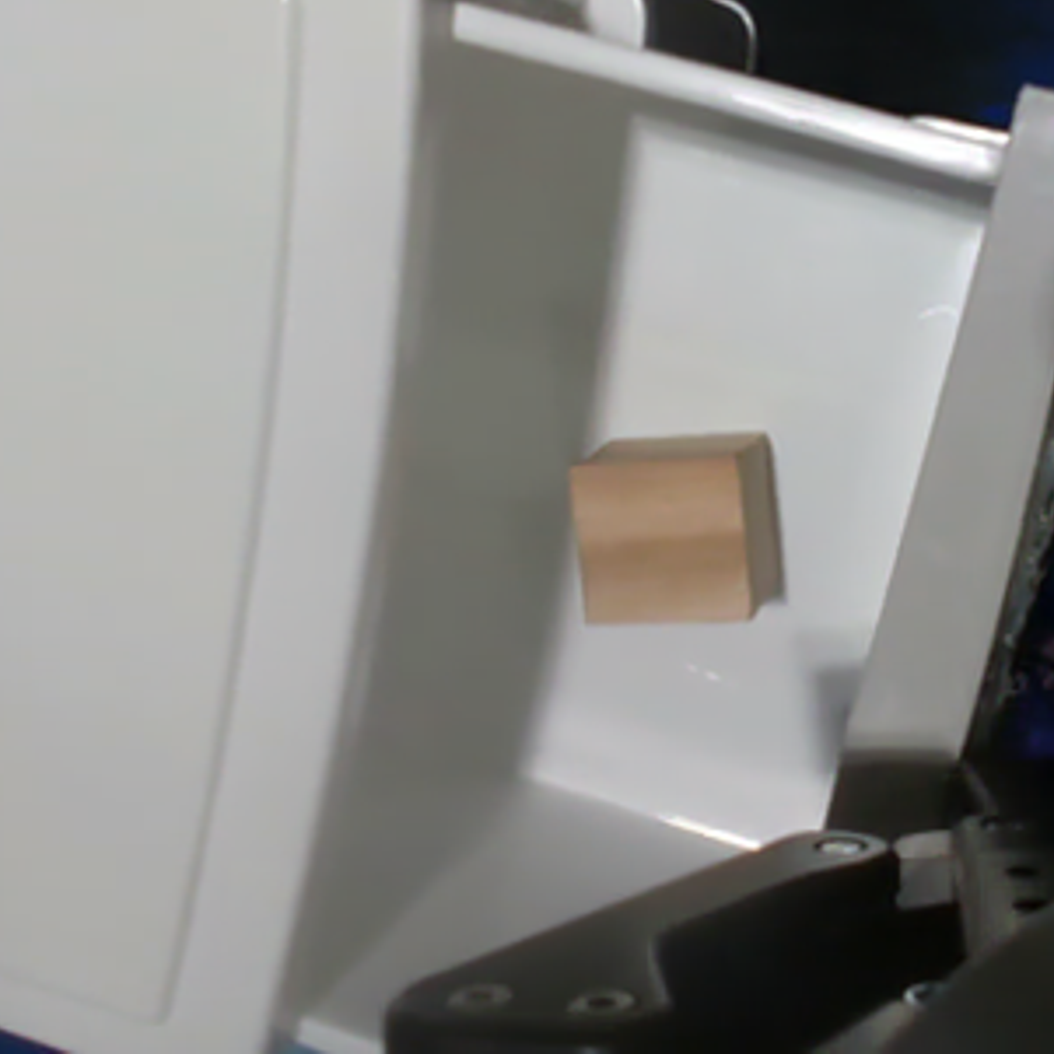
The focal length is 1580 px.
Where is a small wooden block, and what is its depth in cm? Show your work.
Location: (674, 498)
Edges: (577, 535), (776, 526)
Size in pixels = sqrt((776 - 577)^2 + (535 - 526)^2) = 199 px
Real size ≈ 3.7 cm
Distance from the camera = focal length * real size / size in pixels = 1580 * 3.7 / 199 = 29.4 cm
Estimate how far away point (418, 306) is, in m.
0.21
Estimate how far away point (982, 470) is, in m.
0.18
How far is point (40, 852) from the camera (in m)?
0.24
